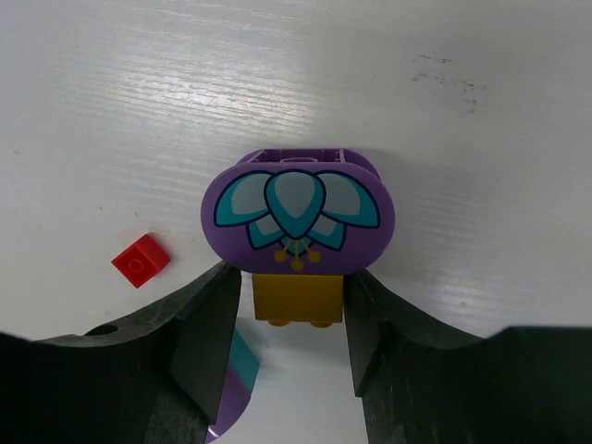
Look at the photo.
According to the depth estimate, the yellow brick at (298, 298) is 12.7 cm from the camera.
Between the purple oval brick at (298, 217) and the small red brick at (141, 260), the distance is 7.8 cm.
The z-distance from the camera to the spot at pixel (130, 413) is 6.2 cm.
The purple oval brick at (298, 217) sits 11.3 cm from the camera.
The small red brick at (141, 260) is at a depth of 15.1 cm.
